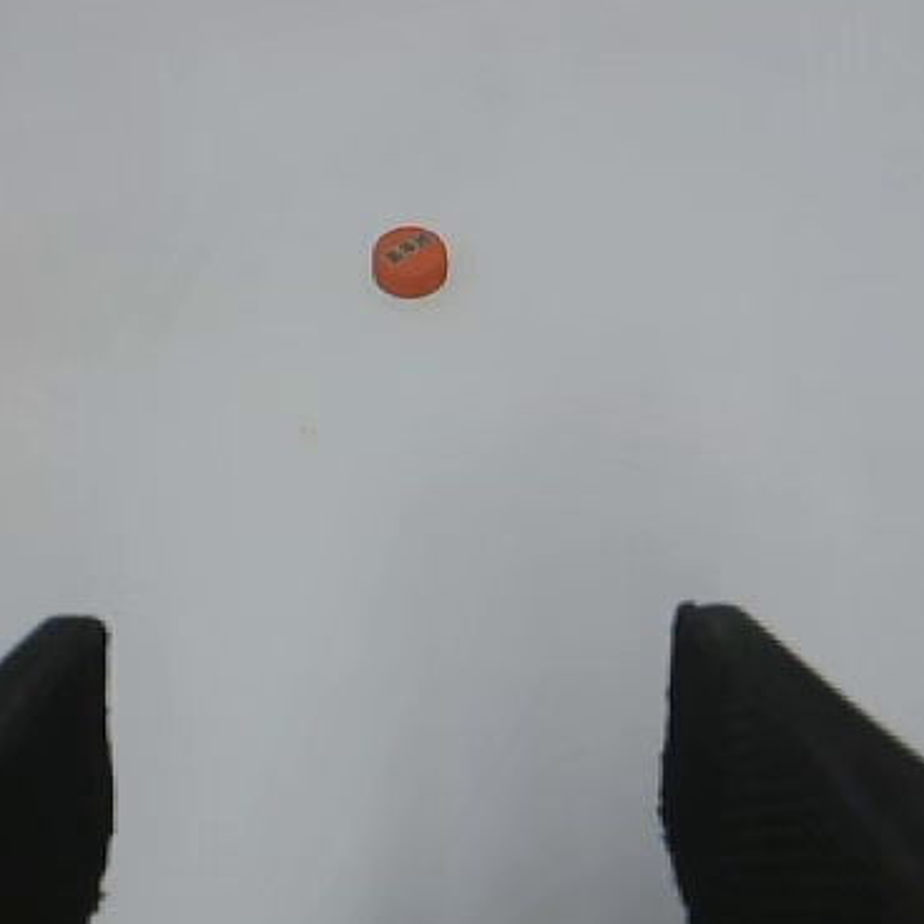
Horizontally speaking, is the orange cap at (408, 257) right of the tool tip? yes
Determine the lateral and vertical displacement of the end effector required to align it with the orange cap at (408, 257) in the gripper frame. The alignment correction needed for the orange cap at (408, 257) in the gripper's frame is 1.2 cm right and 5.2 cm down.
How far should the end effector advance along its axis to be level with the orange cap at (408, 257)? The remaining forward travel before the fingers are even with the orange cap at (408, 257) is 34.8 cm.
